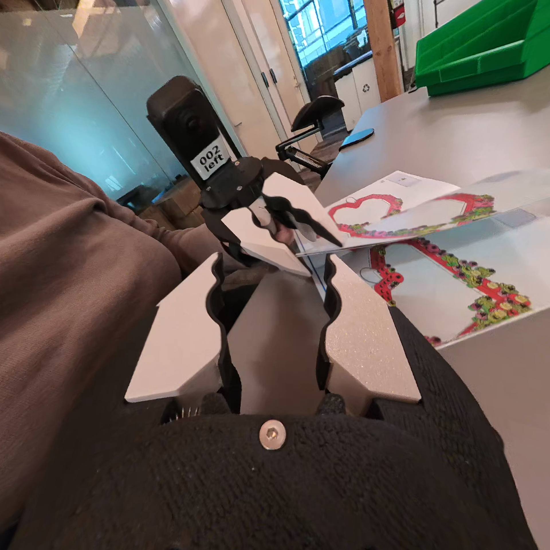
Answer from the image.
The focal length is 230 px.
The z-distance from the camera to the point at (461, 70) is 39.9 centimeters.
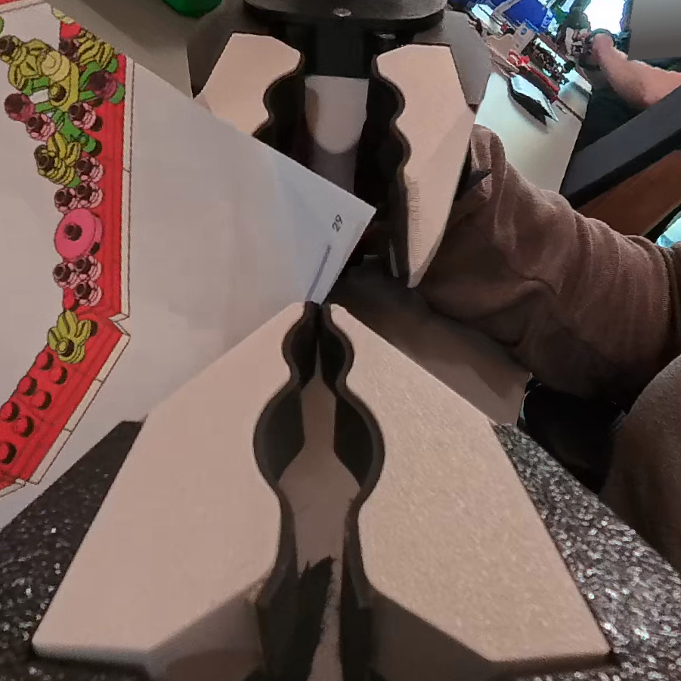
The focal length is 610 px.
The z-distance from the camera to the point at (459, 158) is 17.0 centimeters.
